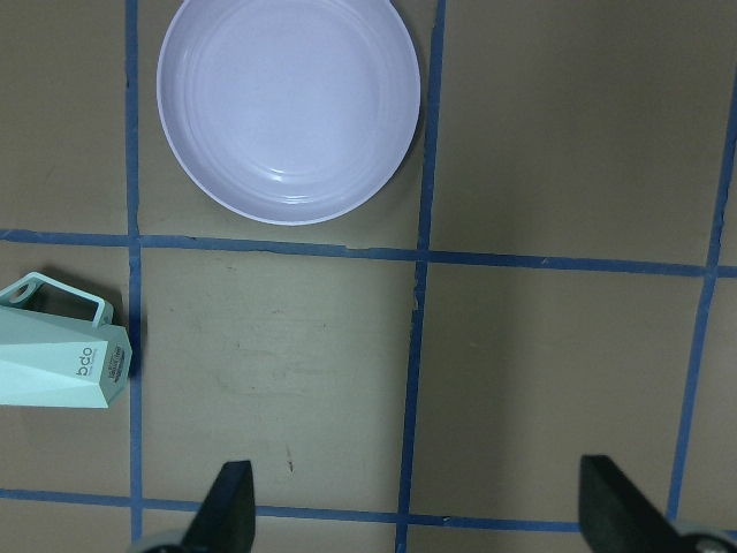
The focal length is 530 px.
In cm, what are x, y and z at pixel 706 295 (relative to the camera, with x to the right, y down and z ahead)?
(28.1, 1.4, 44.7)

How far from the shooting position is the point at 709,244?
1.446 feet

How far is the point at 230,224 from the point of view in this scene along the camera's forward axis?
0.44 metres

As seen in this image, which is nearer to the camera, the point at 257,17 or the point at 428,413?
the point at 257,17

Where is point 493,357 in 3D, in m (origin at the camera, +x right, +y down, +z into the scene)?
(0.104, 0.068, 0.458)

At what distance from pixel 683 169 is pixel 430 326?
241 millimetres

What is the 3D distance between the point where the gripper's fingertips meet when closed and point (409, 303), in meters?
0.29

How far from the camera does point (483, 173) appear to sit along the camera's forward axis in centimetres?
43.4

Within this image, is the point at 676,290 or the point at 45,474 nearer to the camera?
the point at 676,290

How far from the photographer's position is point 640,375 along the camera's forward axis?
1.504ft

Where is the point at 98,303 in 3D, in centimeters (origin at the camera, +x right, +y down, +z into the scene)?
(-23.2, 2.1, 45.4)

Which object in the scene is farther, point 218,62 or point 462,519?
point 462,519

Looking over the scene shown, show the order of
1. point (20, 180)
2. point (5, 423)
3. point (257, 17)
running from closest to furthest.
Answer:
point (257, 17)
point (20, 180)
point (5, 423)

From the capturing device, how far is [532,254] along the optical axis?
44.4cm

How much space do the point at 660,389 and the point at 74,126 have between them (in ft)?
1.77

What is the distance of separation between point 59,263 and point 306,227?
8.38 inches

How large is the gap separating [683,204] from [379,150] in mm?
253

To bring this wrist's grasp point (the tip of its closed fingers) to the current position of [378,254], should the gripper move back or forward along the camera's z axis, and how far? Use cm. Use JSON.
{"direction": "forward", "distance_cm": 28.6}

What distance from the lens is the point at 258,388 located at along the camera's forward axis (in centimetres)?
46.6

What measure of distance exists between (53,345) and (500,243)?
35.7cm

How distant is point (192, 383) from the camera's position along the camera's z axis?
1.528 feet

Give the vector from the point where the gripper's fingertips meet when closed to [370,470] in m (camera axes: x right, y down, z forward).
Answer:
(-0.014, 0.114, 0.316)

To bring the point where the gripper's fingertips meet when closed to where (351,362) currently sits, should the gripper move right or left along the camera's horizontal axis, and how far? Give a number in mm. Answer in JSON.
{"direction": "left", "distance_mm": 30}

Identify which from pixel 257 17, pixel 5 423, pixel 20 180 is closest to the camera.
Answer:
pixel 257 17

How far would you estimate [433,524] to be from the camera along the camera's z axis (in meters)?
0.48

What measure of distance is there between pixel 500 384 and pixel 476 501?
0.11 metres

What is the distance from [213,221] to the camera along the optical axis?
44.4 cm
